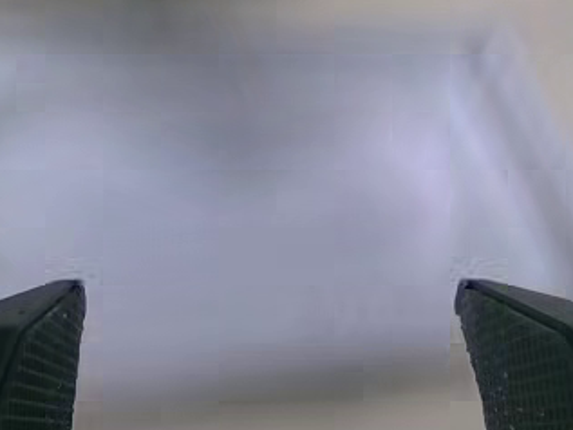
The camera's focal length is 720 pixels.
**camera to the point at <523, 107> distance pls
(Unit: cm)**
Maybe 22.8 cm.

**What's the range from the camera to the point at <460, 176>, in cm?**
20.9 cm or so.

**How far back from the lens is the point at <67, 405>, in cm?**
That's 8.8 cm.

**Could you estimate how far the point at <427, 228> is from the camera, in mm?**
196 mm.

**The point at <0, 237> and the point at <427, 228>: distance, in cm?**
Looks like 10.9 cm.

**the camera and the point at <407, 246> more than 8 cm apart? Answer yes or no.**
Yes

